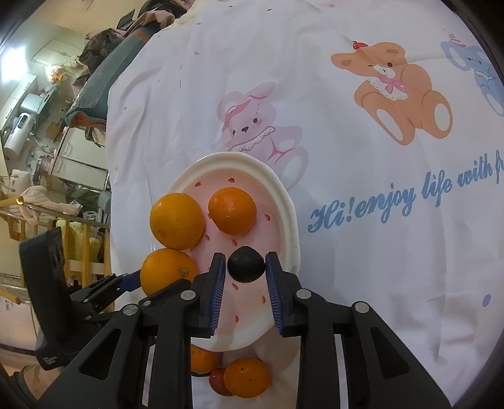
From the lens, the plate at 283,201 is about 14.4 centimeters away.
From the lens, the tangerine at 232,210 is about 15.7 centimeters away.
From the lens, the cloth at 362,157 is about 12.0 centimeters away.
From the lens, the small dark plum at 246,264 is about 11.8 centimeters away.
From the lens, the oranges at 177,220 is about 18.0 centimeters away.
The breadth of the tangerine at 232,210 is about 4.5 centimeters.
